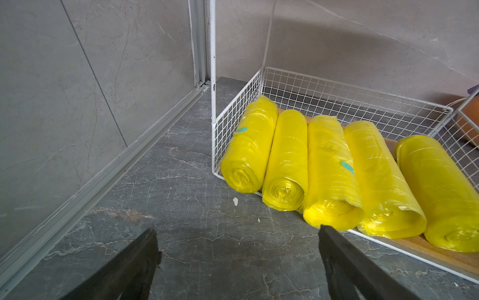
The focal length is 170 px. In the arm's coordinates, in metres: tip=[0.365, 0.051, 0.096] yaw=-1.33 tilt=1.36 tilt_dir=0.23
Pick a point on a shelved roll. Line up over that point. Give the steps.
Shelved roll: pixel (285, 186)
Going straight down, the gripper lands at: (231, 282)
Gap right in the image ≈ 0.051 m
Gap up in the image ≈ 0.064 m
Image right, in the arm's axes = (cos(yaw), sin(yaw)) = (cos(-1.33), sin(-1.33)) = (0.238, -0.971)
Image up, in the arm's axes = (-sin(yaw), cos(yaw)) = (0.971, 0.238)
Move = gap right × image right + gap up × image up = 0.051 × (0.238, -0.971) + 0.064 × (0.971, 0.238) = (0.074, -0.034) m
Goal = tip + move = (0.365, 0.051) + (0.074, -0.034) = (0.439, 0.017) m
Length of the move = √(0.074² + (-0.034)²) = 0.081 m
Lined up before the move (within 0.02 m)? 0.081 ≥ 0.02, so no
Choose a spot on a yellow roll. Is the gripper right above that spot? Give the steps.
Yellow roll: pixel (395, 219)
Going straight down, the gripper lands at: (231, 282)
Gap right in the image ≈ 0.157 m
Gap up in the image ≈ 0.042 m
Image right, in the arm's axes = (cos(yaw), sin(yaw)) = (cos(-1.33), sin(-1.33)) = (0.238, -0.971)
Image up, in the arm's axes = (-sin(yaw), cos(yaw)) = (0.971, 0.238)
Move = gap right × image right + gap up × image up = 0.157 × (0.238, -0.971) + 0.042 × (0.971, 0.238) = (0.078, -0.142) m
Goal = tip + move = (0.365, 0.051) + (0.078, -0.142) = (0.443, -0.091) m
Length of the move = √(0.078² + (-0.142)²) = 0.162 m
Lined up (within 0.02 m)? 0.162 ≥ 0.02, so no
